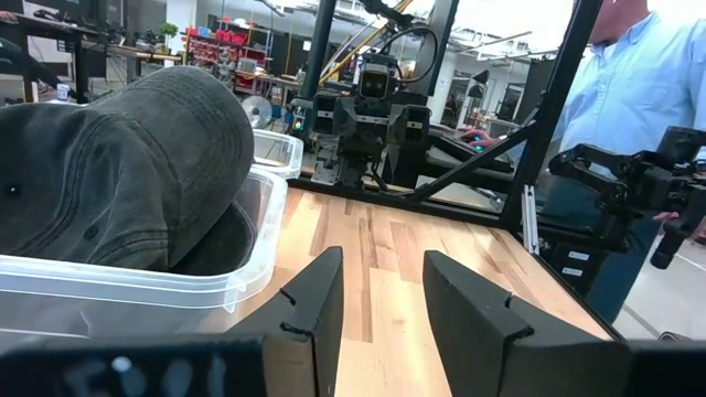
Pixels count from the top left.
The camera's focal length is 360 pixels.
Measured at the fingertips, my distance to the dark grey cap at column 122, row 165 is 7.6 in.
